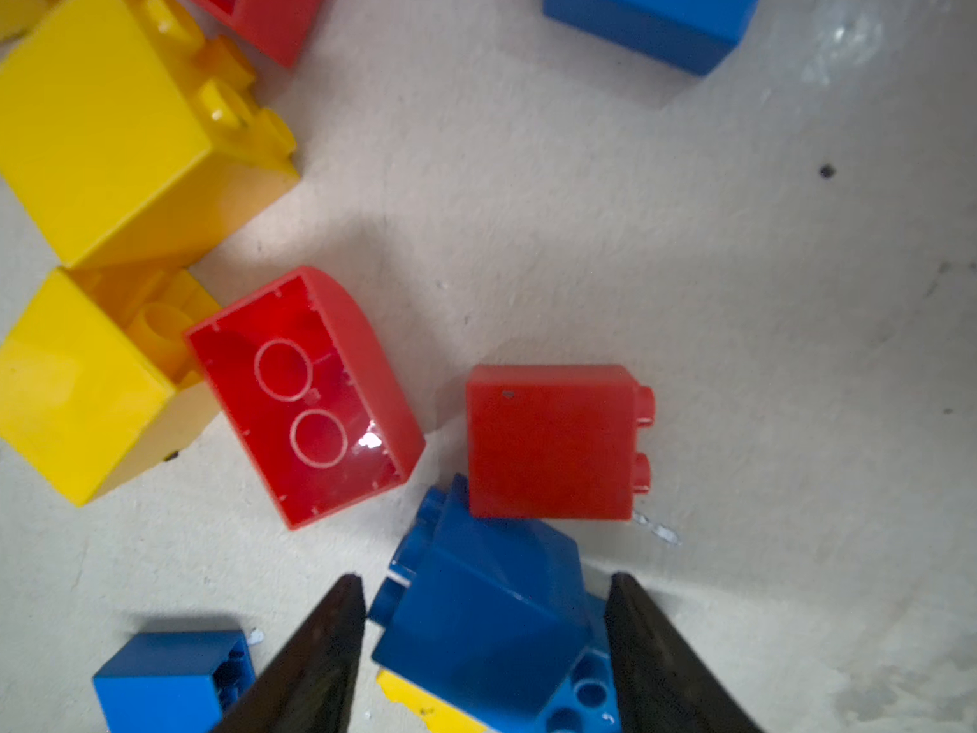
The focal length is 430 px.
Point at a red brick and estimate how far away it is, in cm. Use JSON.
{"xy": [549, 439], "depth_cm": 10.0}
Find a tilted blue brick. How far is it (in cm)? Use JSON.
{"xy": [478, 612], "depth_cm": 9.1}
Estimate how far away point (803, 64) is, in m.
0.093
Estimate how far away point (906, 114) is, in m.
0.094
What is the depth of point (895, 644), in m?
0.120
